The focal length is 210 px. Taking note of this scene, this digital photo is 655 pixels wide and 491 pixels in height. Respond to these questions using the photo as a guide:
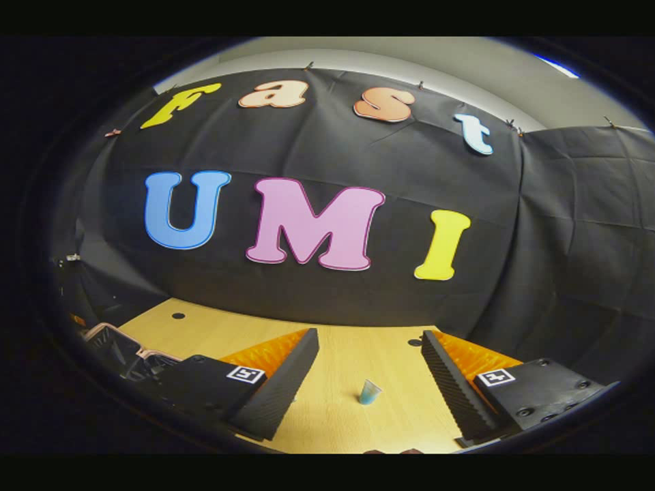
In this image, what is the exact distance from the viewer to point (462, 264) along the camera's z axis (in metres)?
0.65

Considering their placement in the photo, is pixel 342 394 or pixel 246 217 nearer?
pixel 342 394

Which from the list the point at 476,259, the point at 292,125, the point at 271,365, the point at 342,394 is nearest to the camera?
the point at 271,365

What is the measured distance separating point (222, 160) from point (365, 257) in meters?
0.59

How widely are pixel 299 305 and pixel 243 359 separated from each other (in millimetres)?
602

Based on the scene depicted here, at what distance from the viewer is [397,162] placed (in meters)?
0.56

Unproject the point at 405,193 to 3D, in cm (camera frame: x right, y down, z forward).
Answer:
(22.9, -18.5, 57.8)

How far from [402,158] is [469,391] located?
653mm

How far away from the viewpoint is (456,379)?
5.9 centimetres

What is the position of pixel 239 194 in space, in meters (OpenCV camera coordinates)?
(-0.275, -0.175, 0.558)

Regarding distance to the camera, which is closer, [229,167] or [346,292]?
[229,167]

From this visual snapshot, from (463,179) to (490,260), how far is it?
0.40 metres

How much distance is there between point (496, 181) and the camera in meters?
0.57

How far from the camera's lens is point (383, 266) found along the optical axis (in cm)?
63.5

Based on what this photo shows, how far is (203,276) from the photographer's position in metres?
0.63

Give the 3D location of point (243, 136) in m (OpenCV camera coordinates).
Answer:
(-0.296, -0.400, 0.514)

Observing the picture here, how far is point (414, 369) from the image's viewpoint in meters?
0.47

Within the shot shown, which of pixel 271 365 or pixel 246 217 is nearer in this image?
pixel 271 365

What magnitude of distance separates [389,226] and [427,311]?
1.369ft

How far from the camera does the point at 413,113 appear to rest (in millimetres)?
516

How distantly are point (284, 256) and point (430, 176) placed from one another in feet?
1.75

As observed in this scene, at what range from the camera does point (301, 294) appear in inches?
25.78

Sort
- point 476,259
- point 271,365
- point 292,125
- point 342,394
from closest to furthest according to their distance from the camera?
point 271,365, point 342,394, point 292,125, point 476,259
